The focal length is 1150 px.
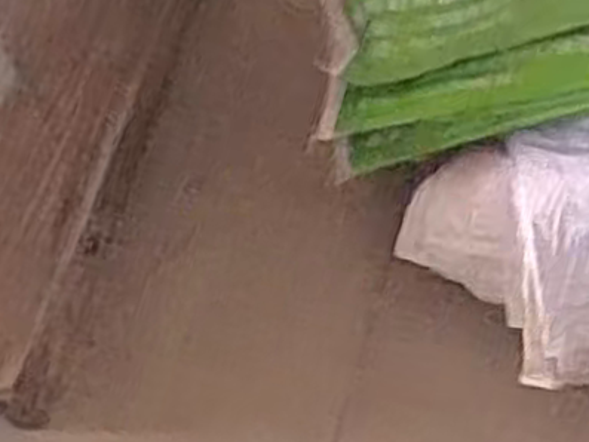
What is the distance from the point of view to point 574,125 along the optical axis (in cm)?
150.7

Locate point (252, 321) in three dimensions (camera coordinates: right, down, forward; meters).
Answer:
(-0.058, 0.141, 1.628)

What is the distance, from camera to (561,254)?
1400 mm

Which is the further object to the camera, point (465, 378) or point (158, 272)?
point (158, 272)

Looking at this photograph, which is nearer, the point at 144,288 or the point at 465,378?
the point at 465,378

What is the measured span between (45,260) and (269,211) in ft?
1.05

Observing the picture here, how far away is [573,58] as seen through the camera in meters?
1.51

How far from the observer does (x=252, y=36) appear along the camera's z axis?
1.61m

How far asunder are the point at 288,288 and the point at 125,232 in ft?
0.79

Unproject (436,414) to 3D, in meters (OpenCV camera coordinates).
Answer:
(0.182, 0.249, 1.461)

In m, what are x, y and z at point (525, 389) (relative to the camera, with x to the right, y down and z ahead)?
(0.302, 0.221, 1.476)

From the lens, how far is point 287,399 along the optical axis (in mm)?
1592

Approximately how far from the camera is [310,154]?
1660 mm

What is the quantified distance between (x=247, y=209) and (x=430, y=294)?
29.2 cm

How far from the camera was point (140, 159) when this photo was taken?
163.0cm

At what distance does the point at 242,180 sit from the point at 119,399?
1.150ft

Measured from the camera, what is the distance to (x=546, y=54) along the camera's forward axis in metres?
1.53

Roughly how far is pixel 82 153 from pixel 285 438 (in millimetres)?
476

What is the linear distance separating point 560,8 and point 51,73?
0.69m

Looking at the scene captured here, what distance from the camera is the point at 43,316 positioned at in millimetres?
1631
